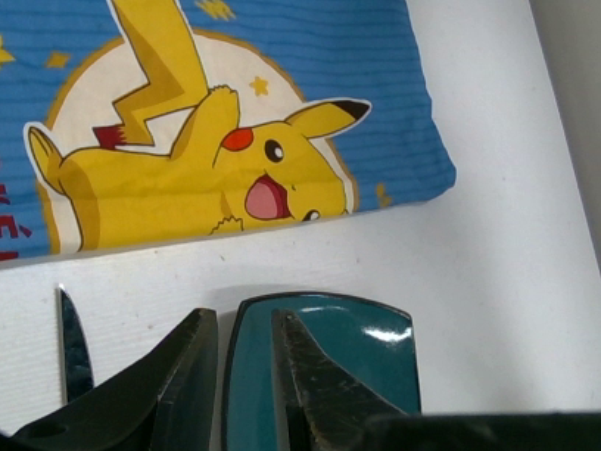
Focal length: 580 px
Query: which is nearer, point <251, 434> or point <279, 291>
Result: point <251, 434>
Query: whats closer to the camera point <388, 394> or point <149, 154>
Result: point <149, 154>
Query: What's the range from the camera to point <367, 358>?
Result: 17 in
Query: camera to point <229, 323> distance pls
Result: 15 in
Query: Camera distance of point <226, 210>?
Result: 16 in
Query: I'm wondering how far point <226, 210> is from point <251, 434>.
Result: 6 in
